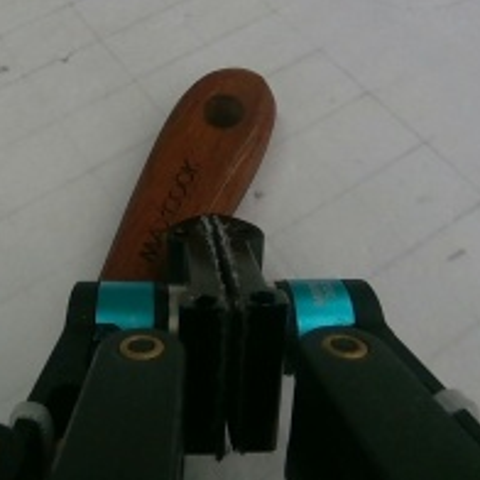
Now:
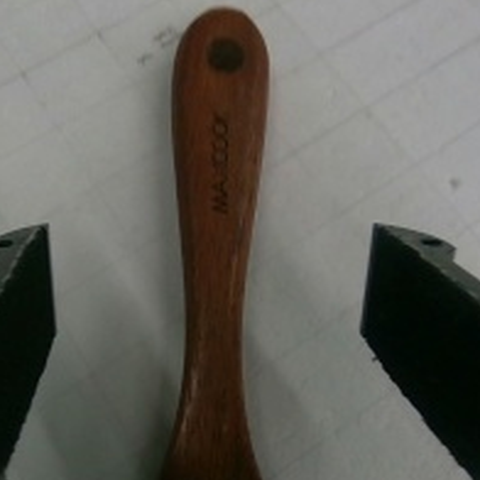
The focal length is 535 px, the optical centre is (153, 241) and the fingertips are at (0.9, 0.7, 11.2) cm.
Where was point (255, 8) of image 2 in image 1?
[78, 43]
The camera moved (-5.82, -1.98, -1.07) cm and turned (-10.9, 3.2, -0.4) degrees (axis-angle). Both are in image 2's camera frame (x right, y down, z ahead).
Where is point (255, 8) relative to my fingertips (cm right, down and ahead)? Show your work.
Same point in image 1: (78, 43)
Lens distortion: small
With the camera's turn undone = (78, 43) rotated by (10.9, -3.2, 0.4) degrees = (40, -87)
Parallax in x = 40 − 255 = -215 px
Pixels from centre = 40 − 153 = -113 px
Depth = (focal length × move right − pixels from centre × move ahead) / parallax = (535 × (-5.82) − (-113) × (-1.07)) / (-215) = (-3113.7 − 120.91) / (-215) = -3234.61 / (-215) = 15.0 cm
Right of the camera = (x − centre x) × depth / focal length = (255 − 153) × 15.0 / 535 = 2.9 cm
Down from the camera = (y − centre y) × depth / focal length = (8 − 241) × 15.0 / 535 = -6.5 cm
Offset = (right, down, depth) − fingertips = (2.9, -6.5, 15.0) − (0.9, 0.7, 11.2) = (2.0, -7.2, 3.8) cm
If I closed now, would that point be between the fingertips? no
